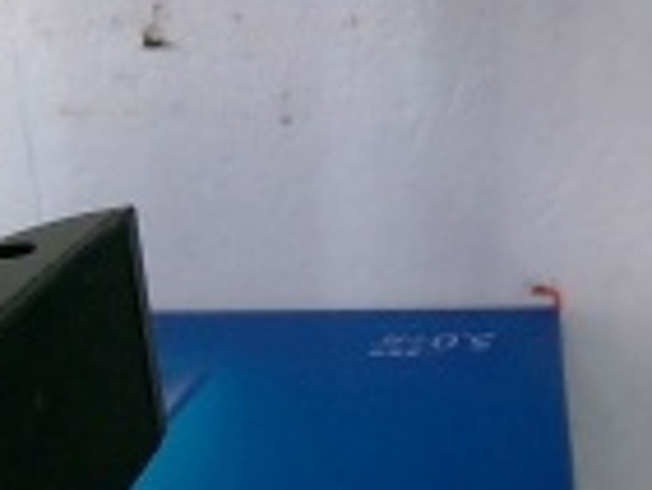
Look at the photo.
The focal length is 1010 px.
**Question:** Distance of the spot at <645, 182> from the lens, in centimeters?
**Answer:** It's about 28 cm away.

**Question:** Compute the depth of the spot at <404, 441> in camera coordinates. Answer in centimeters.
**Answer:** 22 cm or so.

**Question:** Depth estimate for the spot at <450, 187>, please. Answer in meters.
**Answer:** Close to 0.30 m.

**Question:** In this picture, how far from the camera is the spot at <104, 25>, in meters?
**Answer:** Around 0.30 m.

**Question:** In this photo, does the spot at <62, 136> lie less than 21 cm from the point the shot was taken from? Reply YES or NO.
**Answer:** NO

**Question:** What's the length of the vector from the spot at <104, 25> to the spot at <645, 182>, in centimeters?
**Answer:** It's about 16 cm.

